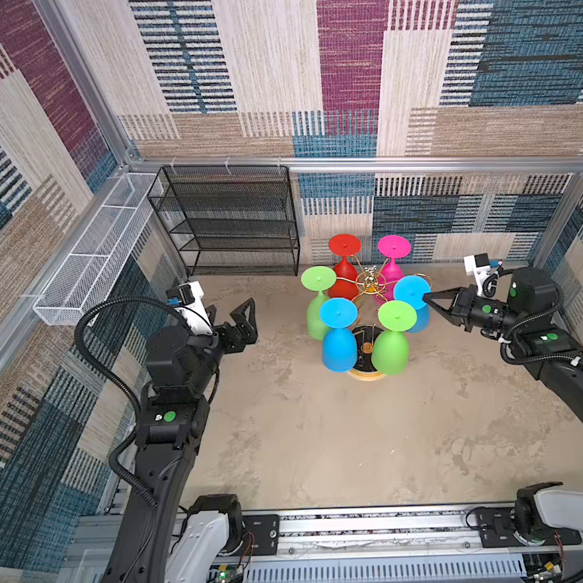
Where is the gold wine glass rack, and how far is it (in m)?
(365, 336), 0.943 m
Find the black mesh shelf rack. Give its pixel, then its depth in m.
(232, 220), 1.124 m
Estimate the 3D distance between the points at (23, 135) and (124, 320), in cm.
44.7
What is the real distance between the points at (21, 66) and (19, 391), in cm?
57.2
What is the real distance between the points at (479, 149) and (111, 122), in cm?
89.6
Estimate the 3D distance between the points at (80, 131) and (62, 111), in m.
0.052
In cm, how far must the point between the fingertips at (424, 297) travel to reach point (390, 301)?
6.8
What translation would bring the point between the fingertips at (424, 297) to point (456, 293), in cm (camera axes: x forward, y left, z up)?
-4.4, -5.3, 0.7
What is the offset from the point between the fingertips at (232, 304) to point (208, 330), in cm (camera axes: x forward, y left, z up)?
-9.2, 1.1, -4.3
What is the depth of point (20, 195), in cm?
64.5
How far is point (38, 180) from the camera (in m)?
0.684
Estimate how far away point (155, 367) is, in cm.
48.7
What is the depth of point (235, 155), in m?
0.956
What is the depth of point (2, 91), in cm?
61.4
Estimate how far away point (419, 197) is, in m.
1.073
